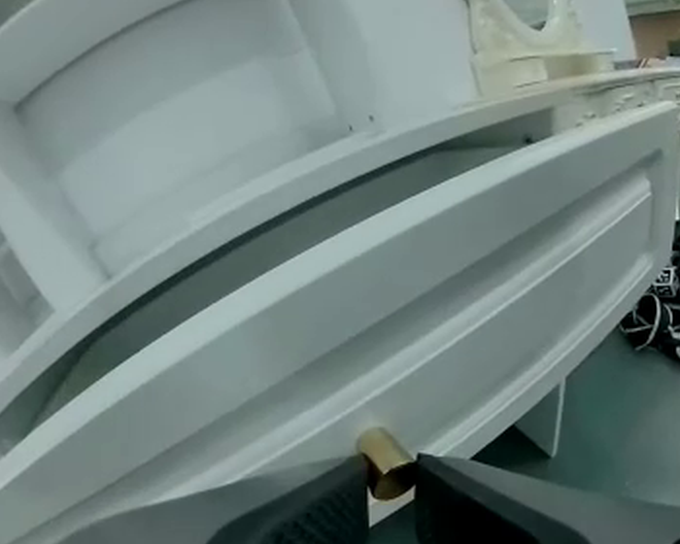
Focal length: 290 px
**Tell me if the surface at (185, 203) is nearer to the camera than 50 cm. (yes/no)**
No

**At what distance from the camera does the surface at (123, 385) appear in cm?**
10.5 cm

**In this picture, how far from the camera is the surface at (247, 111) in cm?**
72.0 cm

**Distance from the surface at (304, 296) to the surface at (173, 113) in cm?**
79.8 cm

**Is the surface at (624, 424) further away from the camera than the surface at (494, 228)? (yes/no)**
Yes

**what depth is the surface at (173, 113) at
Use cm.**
67.0 cm

